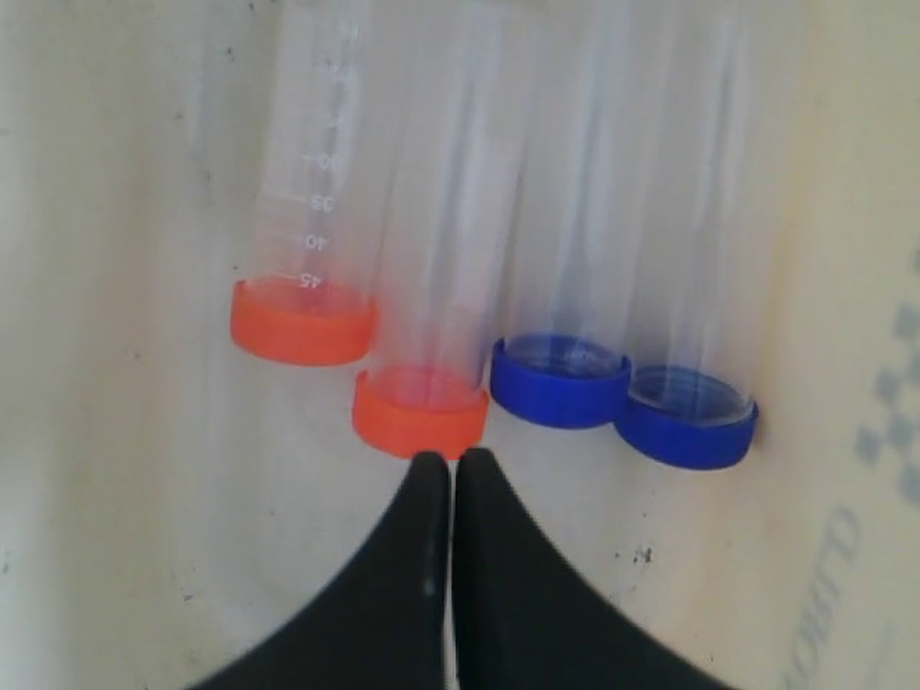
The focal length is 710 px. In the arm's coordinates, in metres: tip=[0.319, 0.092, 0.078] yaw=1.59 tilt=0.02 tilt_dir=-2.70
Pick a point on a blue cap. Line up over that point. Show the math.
Blue cap: at (561, 381)
Spot straight below the gripper: (455, 349)
Error right in the picture: about 0.024 m
Error up in the picture: about 0.003 m
Picture right, in the arm's axes = (cos(yaw), sin(yaw)) = (cos(1.59), sin(1.59)) = (-0.019, 1.000)
Picture up, in the arm's axes = (-sin(yaw), cos(yaw)) = (-1.000, -0.019)
Move = error right * picture right + error up * picture up = 0.024 * (-0.019, 1.000) + 0.003 * (-1.000, -0.019) = (-0.003, 0.024) m
New position = tip + move = (0.319, 0.092) + (-0.003, 0.024) = (0.316, 0.116) m
Length of the move = sqrt((-0.003)^2 + 0.024^2) = 0.024 m
Lined up already (within 0.02 m)? 0.024 >= 0.02, so no
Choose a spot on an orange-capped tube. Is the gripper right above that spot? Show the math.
Orange-capped tube: at (420, 398)
Spot straight below the gripper: (455, 349)
Error right in the picture: about -0.008 m
Error up in the picture: about -0.005 m
Picture right, in the arm's axes = (cos(yaw), sin(yaw)) = (cos(1.59), sin(1.59)) = (-0.019, 1.000)
Picture up, in the arm's axes = (-sin(yaw), cos(yaw)) = (-1.000, -0.019)
Move = error right * picture right + error up * picture up = -0.008 * (-0.019, 1.000) + (-0.005) * (-1.000, -0.019) = (0.005, -0.008) m
New position = tip + move = (0.319, 0.092) + (0.005, -0.008) = (0.324, 0.084) m
Length of the move = sqrt(0.005^2 + (-0.008)^2) = 0.009 m
Lined up (within 0.02 m)? 0.009 < 0.02, so yes
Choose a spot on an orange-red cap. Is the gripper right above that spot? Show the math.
Orange-red cap: at (285, 322)
Spot straight below the gripper: (455, 349)
Error right in the picture: about -0.039 m
Error up in the picture: about 0.016 m
Picture right, in the arm's axes = (cos(yaw), sin(yaw)) = (cos(1.59), sin(1.59)) = (-0.019, 1.000)
Picture up, in the arm's axes = (-sin(yaw), cos(yaw)) = (-1.000, -0.019)
Move = error right * picture right + error up * picture up = -0.039 * (-0.019, 1.000) + 0.016 * (-1.000, -0.019) = (-0.015, -0.039) m
New position = tip + move = (0.319, 0.092) + (-0.015, -0.039) = (0.304, 0.053) m
Length of the move = sqrt((-0.015)^2 + (-0.039)^2) = 0.042 m
Lined up (within 0.02 m)? 0.042 >= 0.02, so no
